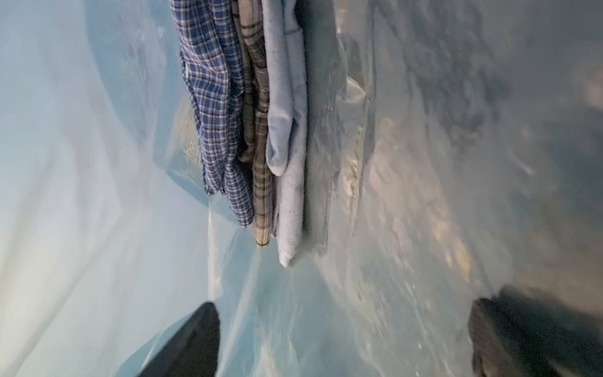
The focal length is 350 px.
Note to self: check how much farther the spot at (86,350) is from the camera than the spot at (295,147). 45.4 cm
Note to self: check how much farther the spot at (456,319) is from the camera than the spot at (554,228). 3.8 cm
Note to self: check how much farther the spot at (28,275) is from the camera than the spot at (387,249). 45.6 cm
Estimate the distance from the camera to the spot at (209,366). 11.1 cm
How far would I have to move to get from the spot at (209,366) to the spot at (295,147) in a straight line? 12.9 cm
